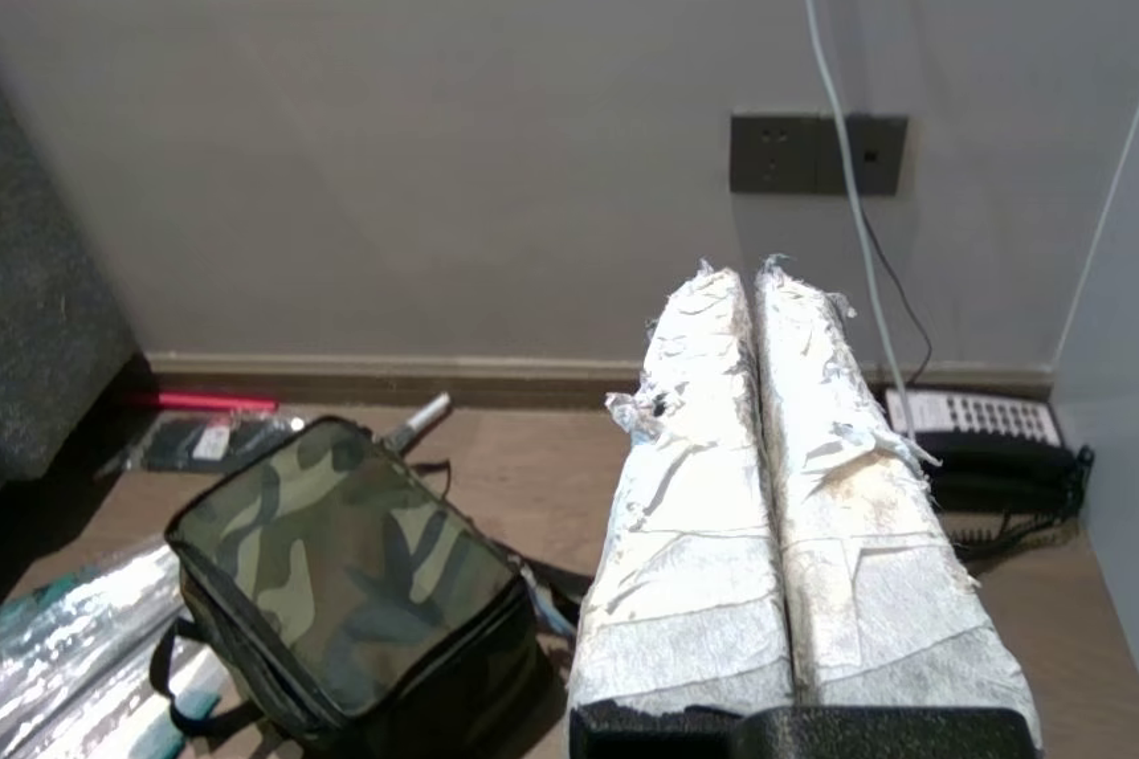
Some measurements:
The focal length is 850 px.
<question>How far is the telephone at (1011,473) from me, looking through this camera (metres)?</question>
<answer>about 0.967 m</answer>
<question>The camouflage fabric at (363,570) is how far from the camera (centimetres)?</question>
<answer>about 73.8 cm</answer>
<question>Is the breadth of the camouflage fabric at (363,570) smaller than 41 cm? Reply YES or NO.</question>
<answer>YES</answer>
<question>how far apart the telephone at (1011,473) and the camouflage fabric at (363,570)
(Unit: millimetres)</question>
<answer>about 697 mm</answer>
